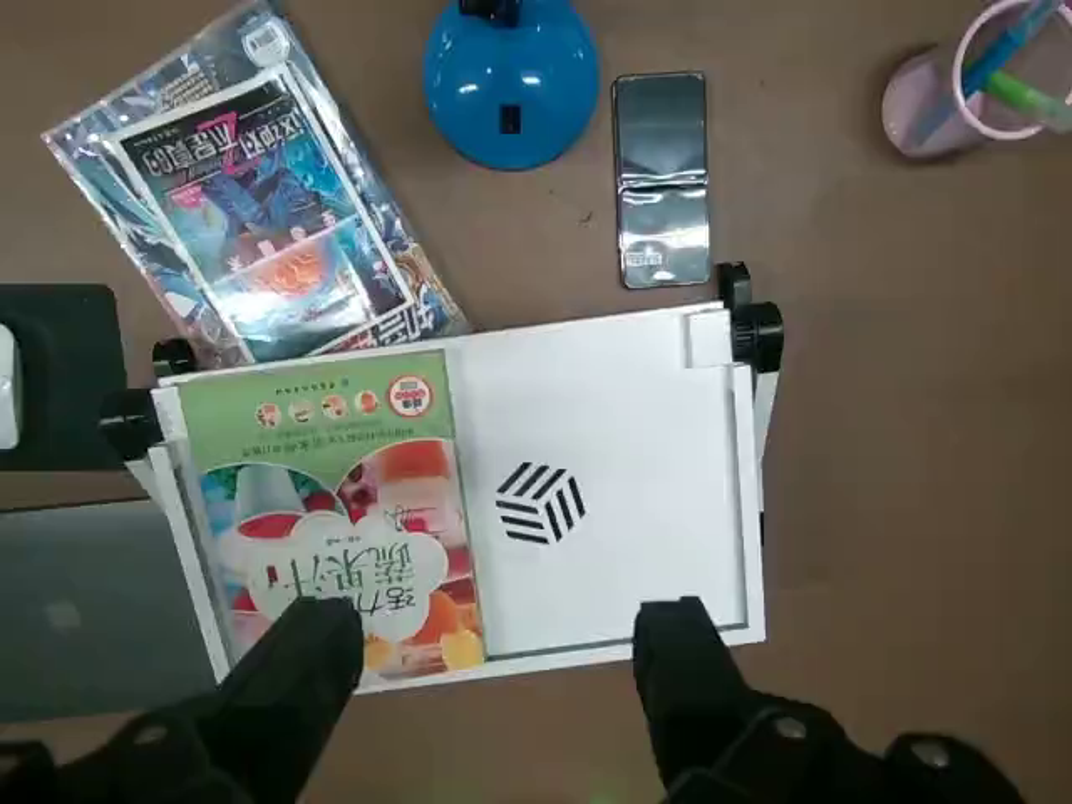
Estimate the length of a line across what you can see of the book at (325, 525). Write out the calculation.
Real span ≈ 18.9 cm
Endpoints: (203, 542), (463, 506)
Span in pixels = √((463 - 203)² + (542 - 506)²) = 262 px
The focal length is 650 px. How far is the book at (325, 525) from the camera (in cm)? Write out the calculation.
Depth = focal length · real span / span in pixels = 650 · 18.9 / 262 = 46.9 cm
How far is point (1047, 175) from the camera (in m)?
0.540
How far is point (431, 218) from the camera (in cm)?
53.8
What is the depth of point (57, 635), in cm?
60.6
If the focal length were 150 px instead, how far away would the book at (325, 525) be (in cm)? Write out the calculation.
Depth = focal length · real span / span in pixels = 150 · 18.9 / 262 = 10.8 cm
